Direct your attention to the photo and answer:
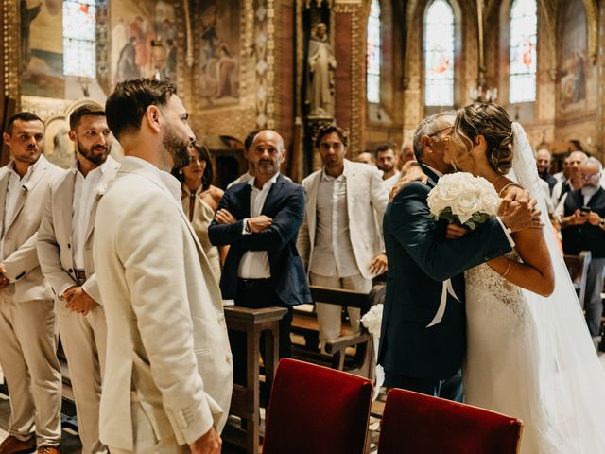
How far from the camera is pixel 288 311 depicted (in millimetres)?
3781

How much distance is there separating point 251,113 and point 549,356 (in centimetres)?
1157

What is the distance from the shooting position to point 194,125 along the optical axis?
1495 centimetres

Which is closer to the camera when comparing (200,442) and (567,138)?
(200,442)

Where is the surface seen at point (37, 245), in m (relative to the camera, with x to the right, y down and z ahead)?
(-1.32, 0.09, 3.25)

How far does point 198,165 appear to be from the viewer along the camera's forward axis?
4.37m

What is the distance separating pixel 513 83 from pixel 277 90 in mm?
8128

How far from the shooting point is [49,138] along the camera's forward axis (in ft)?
40.2

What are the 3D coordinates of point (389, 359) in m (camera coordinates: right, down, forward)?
(0.31, 0.47, 2.33)

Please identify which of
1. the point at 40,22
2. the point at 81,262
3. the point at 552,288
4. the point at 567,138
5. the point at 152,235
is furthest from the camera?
the point at 567,138

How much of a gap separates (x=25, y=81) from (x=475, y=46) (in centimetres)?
1184

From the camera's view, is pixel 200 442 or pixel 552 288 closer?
pixel 200 442

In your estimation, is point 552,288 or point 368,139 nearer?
point 552,288

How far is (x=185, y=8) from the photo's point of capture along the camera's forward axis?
14.9 m

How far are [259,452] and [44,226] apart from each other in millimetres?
1584

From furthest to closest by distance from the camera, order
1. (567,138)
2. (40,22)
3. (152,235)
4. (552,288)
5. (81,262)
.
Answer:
(567,138)
(40,22)
(81,262)
(552,288)
(152,235)

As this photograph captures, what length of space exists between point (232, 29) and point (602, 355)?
35.3 ft

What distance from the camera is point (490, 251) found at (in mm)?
2078

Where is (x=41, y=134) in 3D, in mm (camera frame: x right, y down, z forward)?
(-1494, -527, 3738)

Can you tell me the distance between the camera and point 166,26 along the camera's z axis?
15.0 m

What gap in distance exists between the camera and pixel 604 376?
2545 millimetres

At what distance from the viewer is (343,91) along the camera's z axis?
13.7 meters

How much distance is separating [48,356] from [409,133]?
599 inches
